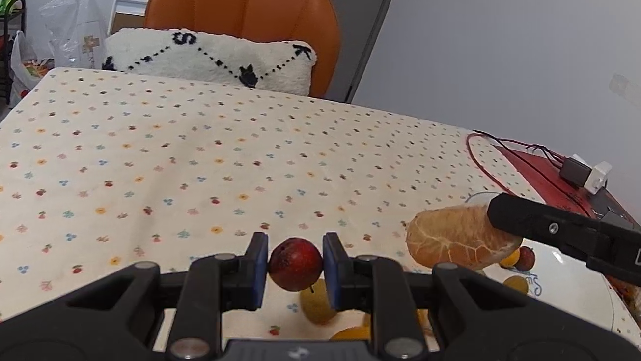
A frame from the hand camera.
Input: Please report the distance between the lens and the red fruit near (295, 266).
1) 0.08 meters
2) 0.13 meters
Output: 2)
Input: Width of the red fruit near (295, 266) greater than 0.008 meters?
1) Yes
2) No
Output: 1)
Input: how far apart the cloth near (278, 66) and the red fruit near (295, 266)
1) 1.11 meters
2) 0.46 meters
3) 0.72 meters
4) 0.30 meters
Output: 3)
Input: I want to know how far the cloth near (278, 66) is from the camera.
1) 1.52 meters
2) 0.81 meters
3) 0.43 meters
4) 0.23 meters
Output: 2)
